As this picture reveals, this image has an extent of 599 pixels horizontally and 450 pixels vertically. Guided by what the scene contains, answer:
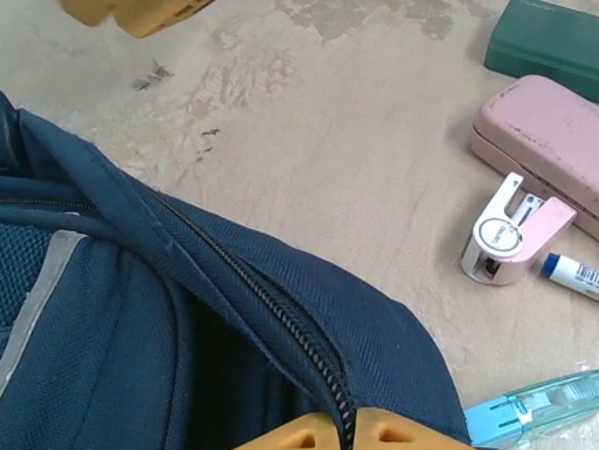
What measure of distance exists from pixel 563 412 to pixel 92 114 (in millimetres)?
327

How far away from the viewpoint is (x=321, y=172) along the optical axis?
12.97 inches

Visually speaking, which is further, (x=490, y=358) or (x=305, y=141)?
(x=305, y=141)

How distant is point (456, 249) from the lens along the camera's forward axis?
29.2cm

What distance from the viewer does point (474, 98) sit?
37.2 cm

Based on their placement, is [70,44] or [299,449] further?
[70,44]

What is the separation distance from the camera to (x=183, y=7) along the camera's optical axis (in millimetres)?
275

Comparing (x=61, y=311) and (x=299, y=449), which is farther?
(x=61, y=311)

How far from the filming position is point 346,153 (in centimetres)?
33.9

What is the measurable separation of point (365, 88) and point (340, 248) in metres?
0.141

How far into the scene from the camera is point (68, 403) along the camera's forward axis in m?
0.157

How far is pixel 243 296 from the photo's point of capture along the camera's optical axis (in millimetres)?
111

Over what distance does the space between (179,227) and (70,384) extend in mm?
71

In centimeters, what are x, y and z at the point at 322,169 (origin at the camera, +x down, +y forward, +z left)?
(-3.4, 33.1, -1.5)

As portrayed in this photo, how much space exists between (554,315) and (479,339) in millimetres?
43

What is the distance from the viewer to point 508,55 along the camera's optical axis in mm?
376

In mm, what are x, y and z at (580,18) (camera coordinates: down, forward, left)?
(-155, 389, -211)
